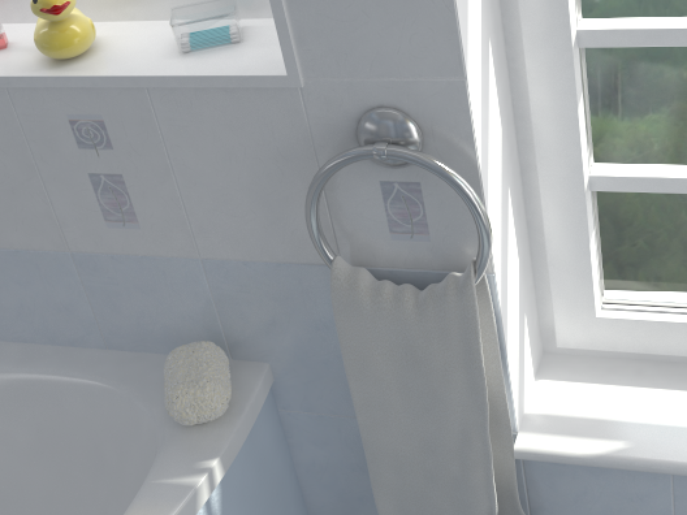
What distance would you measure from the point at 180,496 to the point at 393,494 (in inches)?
16.2

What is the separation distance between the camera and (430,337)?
1771mm

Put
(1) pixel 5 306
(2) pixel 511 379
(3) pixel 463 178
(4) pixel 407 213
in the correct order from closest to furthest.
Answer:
(3) pixel 463 178 < (4) pixel 407 213 < (2) pixel 511 379 < (1) pixel 5 306

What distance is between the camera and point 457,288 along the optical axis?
1713 millimetres

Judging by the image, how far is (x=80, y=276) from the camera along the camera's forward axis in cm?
207

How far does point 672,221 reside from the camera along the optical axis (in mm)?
1823

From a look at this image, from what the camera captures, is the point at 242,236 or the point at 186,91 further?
the point at 242,236

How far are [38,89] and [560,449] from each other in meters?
1.01

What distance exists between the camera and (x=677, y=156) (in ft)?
5.75

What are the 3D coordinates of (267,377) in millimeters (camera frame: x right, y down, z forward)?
(-130, 208, 2026)

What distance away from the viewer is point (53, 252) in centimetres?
205

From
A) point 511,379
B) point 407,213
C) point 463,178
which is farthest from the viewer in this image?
point 511,379

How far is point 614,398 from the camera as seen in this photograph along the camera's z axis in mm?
1952

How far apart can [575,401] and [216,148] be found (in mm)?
744

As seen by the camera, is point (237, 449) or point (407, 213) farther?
point (237, 449)

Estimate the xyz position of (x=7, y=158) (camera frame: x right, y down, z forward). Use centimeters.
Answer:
(-55, -17, 195)

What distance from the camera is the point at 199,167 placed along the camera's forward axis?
71.7 inches

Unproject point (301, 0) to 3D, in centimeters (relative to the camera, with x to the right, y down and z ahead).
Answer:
(-6, -35, 158)

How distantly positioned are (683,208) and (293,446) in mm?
836

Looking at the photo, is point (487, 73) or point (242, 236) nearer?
point (487, 73)

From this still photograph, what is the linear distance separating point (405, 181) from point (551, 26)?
315 millimetres

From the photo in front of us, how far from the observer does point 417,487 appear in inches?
78.7

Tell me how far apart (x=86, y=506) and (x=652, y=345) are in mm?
1064
